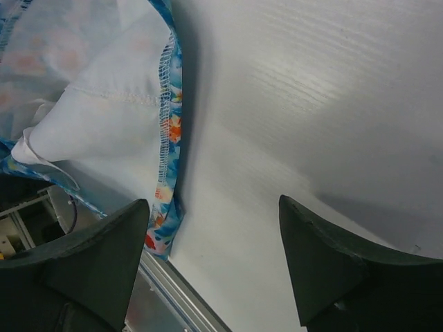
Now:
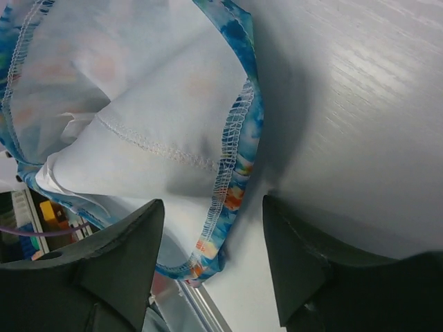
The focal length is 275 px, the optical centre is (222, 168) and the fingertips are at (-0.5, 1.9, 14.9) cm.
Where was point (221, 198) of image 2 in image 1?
[166, 132]
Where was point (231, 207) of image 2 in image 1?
[175, 139]
